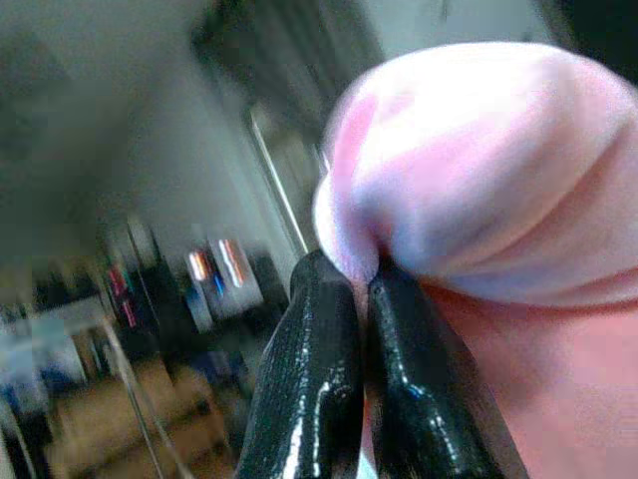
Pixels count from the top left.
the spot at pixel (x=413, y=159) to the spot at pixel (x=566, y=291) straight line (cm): 5.4
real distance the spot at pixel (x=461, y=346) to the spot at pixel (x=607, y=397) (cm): 5.2
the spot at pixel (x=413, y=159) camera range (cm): 6.7
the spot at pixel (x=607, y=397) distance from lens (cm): 9.0
